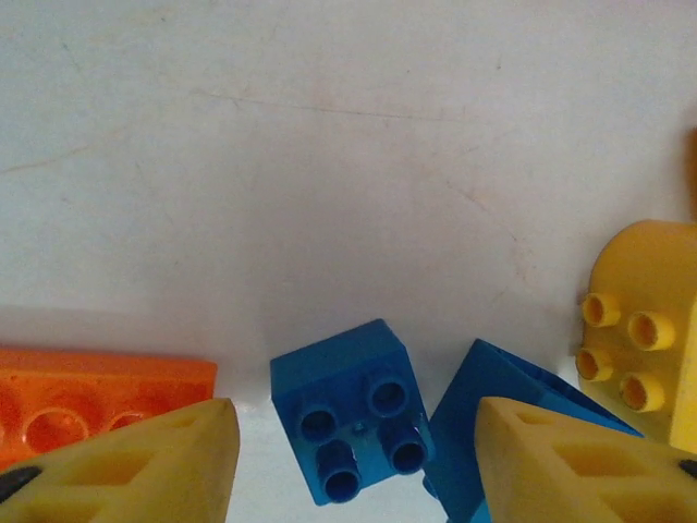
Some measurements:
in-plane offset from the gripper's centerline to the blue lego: 0.4 centimeters left; 0.3 centimeters up.
